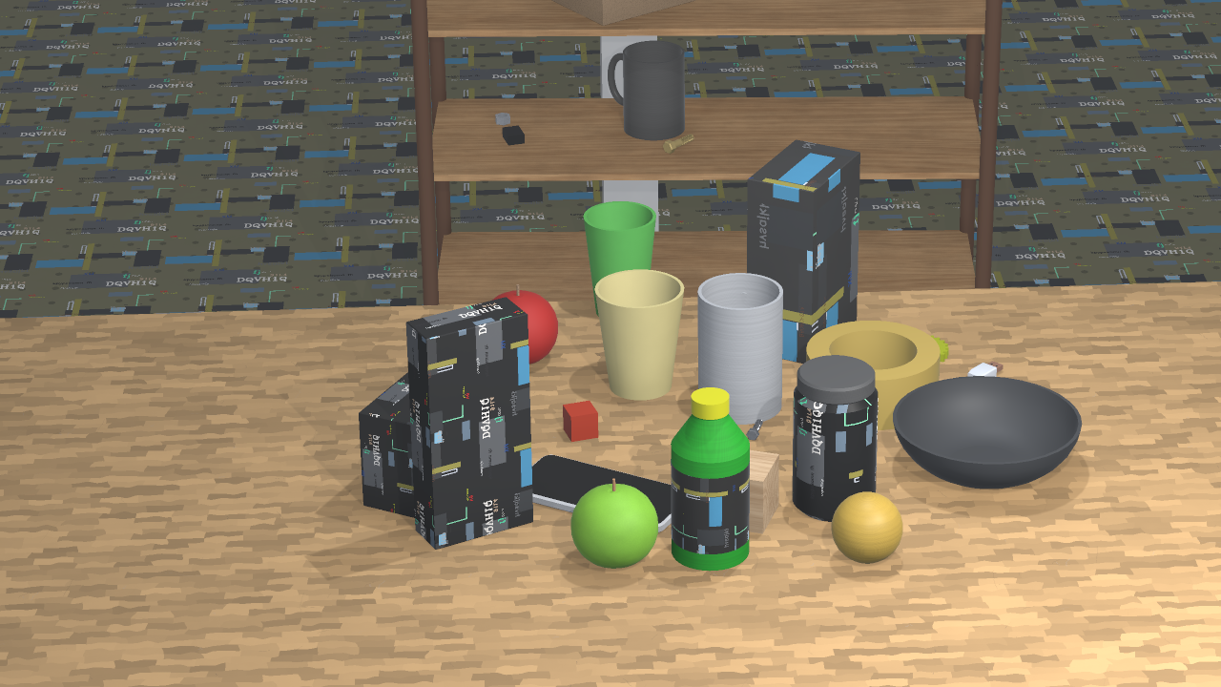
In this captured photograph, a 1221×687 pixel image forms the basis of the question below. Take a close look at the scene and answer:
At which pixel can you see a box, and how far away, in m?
(807, 237), 2.912 m

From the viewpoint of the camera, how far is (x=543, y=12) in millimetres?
4400

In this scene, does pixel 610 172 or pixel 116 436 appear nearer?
pixel 116 436

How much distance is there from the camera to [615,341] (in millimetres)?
2885

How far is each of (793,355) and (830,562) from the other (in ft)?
1.157

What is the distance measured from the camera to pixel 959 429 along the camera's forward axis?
2833mm

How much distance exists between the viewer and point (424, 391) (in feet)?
8.614

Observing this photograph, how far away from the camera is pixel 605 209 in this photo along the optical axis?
305.2 cm

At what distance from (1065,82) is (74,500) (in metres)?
3.332

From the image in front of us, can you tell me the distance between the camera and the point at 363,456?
8.947 feet

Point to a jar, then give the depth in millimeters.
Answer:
[834, 433], 2672 millimeters

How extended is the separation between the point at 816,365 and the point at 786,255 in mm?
254

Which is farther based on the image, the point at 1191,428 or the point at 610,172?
the point at 610,172

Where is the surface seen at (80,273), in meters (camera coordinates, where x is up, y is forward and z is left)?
(0.108, 5.164, 0.819)

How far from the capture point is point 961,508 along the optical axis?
273.3cm

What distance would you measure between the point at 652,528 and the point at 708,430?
0.302 feet

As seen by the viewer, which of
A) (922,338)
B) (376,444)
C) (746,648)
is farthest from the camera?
(922,338)

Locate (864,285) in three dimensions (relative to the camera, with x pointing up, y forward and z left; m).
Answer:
(0.079, 4.592, -0.349)

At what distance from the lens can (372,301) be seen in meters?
5.059
